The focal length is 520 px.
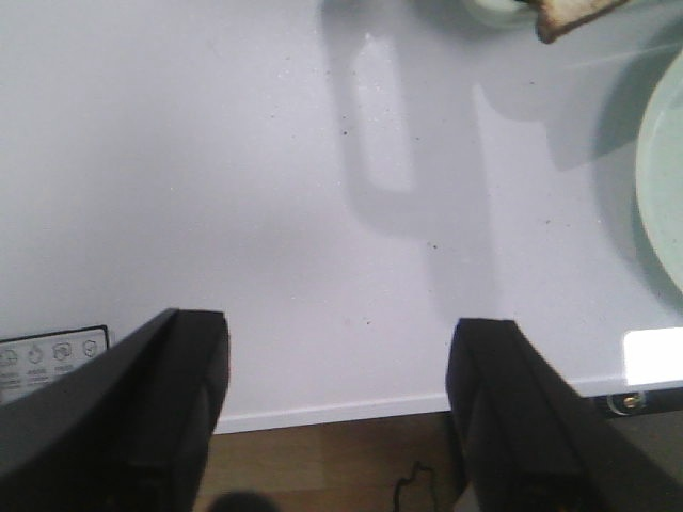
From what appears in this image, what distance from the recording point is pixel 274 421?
34.2 cm

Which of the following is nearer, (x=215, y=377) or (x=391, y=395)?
(x=215, y=377)

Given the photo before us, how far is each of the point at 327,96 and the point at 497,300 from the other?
0.16 metres

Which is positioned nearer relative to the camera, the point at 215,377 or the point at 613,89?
the point at 215,377

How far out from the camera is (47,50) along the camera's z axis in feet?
1.20

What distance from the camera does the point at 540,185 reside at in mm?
301

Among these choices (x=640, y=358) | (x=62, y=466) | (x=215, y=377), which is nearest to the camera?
(x=62, y=466)

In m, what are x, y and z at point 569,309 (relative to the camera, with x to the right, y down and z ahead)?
(0.127, 0.042, 0.296)

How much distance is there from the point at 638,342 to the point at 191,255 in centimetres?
26.8

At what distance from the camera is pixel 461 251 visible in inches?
12.13

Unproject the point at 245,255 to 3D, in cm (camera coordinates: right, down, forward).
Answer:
(-6.1, 1.3, 33.4)

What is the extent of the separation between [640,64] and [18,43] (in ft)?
1.31

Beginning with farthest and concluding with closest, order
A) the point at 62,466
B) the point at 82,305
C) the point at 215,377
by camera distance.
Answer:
the point at 82,305, the point at 215,377, the point at 62,466

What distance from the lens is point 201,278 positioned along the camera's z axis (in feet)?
1.11

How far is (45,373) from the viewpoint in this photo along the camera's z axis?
1.190 ft

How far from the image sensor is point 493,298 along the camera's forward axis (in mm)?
304

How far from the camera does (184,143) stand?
0.34 metres

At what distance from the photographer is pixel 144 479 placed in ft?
0.25

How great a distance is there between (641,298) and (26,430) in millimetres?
300

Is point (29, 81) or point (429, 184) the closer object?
point (429, 184)

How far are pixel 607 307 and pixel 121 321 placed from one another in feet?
0.98

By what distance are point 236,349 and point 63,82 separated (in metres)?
0.21

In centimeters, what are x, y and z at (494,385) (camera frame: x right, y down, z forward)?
(2.6, 2.6, 9.1)
